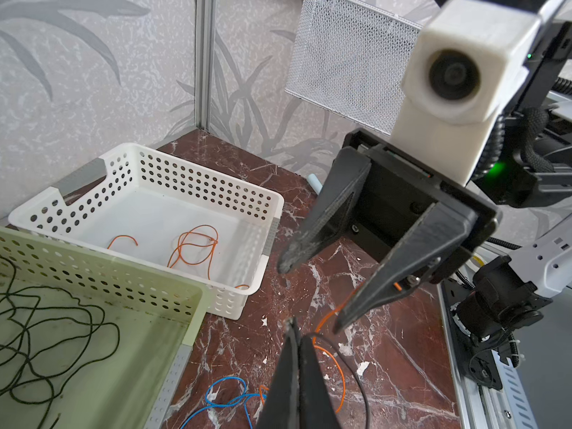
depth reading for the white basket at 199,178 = 45.9 cm
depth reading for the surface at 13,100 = 36.2 cm
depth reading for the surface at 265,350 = 33.6 cm
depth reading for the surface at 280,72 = 63.0 cm
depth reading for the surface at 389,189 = 14.4 cm
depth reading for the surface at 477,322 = 40.2 cm
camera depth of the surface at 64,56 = 39.5 cm
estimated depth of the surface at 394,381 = 34.8 cm
